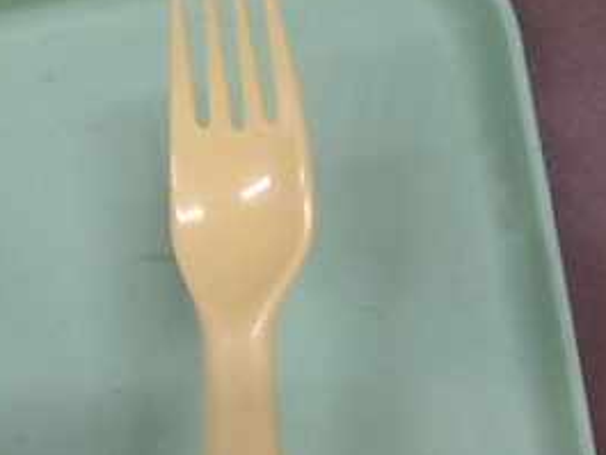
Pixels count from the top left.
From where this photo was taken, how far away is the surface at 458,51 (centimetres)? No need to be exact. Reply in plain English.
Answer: The camera is separated from the surface at 458,51 by 19 centimetres.
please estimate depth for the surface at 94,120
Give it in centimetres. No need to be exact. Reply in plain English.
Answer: The range from the camera to the surface at 94,120 is 19 centimetres.
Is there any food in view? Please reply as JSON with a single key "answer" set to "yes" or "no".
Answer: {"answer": "no"}
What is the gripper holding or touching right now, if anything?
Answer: Nothing that I can see; no gripper is in view.
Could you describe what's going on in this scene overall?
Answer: A shiny pale yellow fork lies on a light green tray, with its tines toward the top of the photo. The tray's raised edge runs down the right side, and a dark reddish-brown surface shows beyond it.
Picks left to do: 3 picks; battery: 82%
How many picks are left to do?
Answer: 3 picks
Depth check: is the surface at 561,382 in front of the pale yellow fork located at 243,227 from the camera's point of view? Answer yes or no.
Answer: No.
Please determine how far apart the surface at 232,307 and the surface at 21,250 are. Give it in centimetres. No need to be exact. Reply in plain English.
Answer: Measured in 3D, the distance from the surface at 232,307 to the surface at 21,250 is 6 centimetres.
